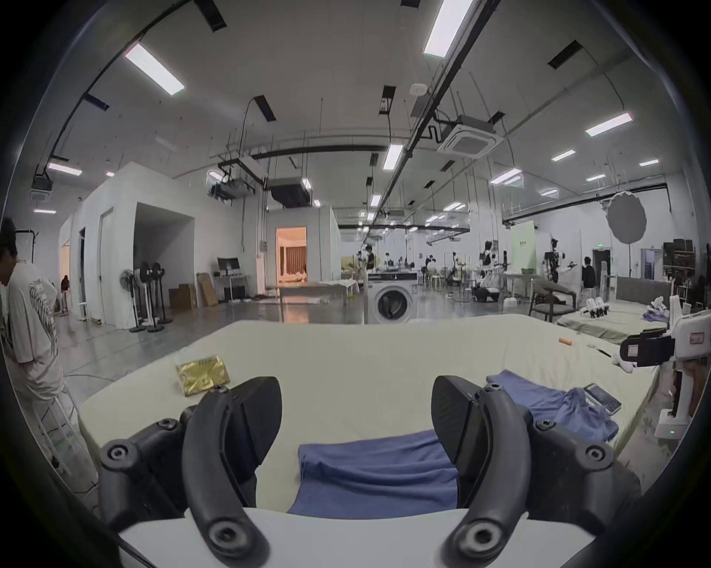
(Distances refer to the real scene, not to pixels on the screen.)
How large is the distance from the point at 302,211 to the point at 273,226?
117.8 centimetres

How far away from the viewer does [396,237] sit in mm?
8698

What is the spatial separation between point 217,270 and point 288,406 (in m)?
6.327

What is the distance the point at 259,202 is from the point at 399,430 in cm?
749.5

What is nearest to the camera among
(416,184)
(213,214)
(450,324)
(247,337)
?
(247,337)

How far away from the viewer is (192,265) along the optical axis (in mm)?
4354

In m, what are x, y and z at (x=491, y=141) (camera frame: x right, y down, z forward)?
(2.595, -2.729, 2.831)

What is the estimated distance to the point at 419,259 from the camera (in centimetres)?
862.5

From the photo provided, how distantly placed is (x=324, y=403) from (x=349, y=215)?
933.5cm

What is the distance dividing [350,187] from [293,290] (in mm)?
8226

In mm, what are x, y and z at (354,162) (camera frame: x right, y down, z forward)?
(-73, -5085, 7795)

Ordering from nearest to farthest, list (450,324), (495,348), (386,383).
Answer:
(386,383)
(495,348)
(450,324)

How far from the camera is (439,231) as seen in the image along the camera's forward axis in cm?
863.3

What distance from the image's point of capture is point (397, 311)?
2504 mm

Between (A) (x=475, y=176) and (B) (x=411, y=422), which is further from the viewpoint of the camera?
(A) (x=475, y=176)

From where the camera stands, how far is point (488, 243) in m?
4.714

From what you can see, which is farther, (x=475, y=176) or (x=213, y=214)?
(x=475, y=176)

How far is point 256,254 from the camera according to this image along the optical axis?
6.419 m

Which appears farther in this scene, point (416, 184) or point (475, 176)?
point (416, 184)

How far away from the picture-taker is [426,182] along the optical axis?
8810mm

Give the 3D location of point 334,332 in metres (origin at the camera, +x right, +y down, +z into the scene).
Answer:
(-0.113, 0.257, 1.087)

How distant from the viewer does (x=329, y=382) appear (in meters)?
0.587

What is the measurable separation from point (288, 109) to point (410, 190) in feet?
21.365
